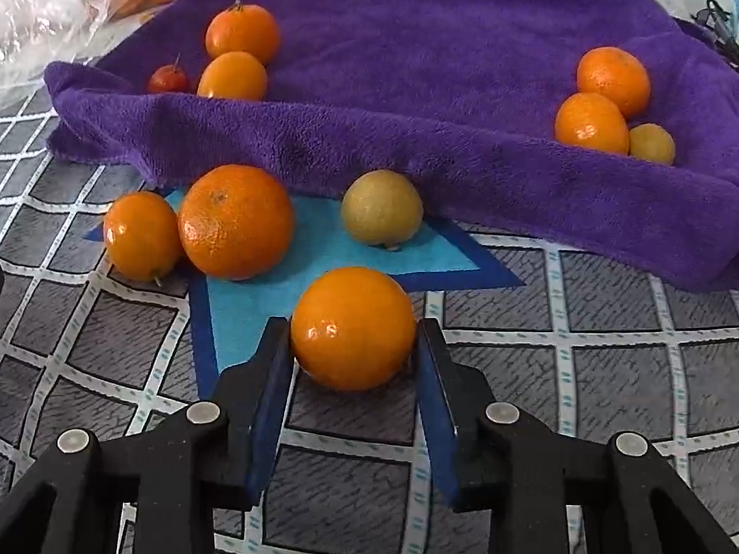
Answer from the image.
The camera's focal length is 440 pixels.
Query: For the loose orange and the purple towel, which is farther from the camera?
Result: The purple towel
